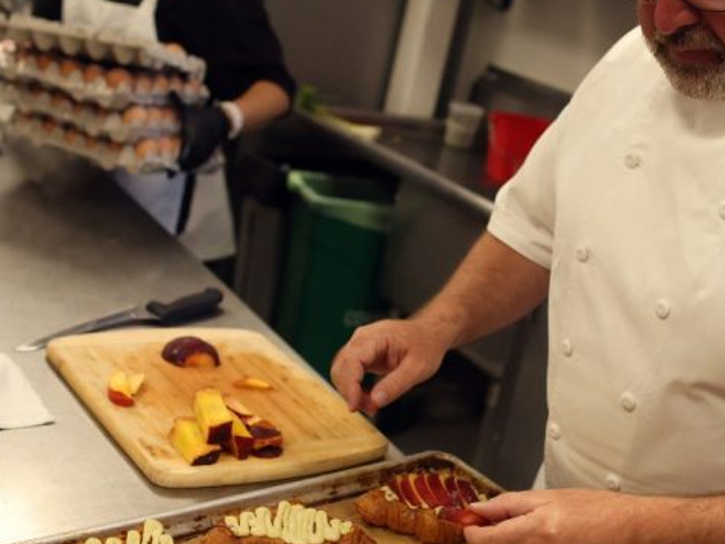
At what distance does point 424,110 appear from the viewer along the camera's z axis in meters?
4.56

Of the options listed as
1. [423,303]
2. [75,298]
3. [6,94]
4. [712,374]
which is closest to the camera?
[712,374]

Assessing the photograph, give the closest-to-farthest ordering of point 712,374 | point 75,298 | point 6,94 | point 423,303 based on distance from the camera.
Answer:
point 712,374
point 75,298
point 6,94
point 423,303

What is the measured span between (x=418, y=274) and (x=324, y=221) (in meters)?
0.41

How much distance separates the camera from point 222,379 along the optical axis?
6.08 feet

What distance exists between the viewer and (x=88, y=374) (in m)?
1.78

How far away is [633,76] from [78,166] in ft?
5.77

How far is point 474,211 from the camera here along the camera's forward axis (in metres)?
3.35

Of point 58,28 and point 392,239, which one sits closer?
point 58,28

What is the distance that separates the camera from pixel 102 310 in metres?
2.10

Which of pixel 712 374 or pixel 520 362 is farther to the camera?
pixel 520 362

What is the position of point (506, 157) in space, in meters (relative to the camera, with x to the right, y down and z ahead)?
(0.47, -0.37, 3.51)

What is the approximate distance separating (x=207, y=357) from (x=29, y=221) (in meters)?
0.83

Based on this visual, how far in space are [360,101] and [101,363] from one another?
294 centimetres

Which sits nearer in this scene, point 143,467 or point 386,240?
point 143,467

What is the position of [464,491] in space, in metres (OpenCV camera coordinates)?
(0.15, 0.32, 1.56)

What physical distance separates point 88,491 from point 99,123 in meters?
1.20

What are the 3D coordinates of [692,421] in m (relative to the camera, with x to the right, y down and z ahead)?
(0.46, 0.21, 1.46)

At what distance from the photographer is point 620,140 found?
163cm

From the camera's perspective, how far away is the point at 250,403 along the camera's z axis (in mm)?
1782

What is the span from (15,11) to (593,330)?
277cm

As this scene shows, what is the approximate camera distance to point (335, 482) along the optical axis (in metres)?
1.52

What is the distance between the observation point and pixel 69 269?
2281mm
